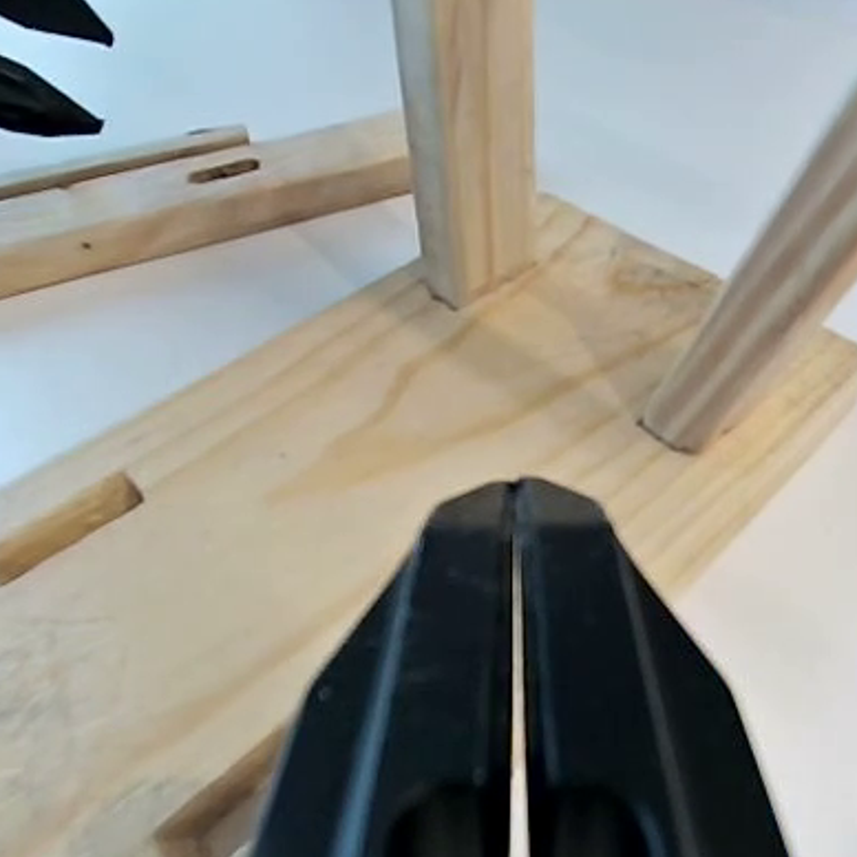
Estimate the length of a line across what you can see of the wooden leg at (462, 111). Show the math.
Real size ≈ 3.6 cm
Edge pixels: (407, 111), (533, 111)
Apparent size = 533 - 407 = 126 px
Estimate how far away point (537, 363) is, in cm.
19.6
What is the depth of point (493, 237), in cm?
20.8
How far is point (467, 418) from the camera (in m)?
0.184
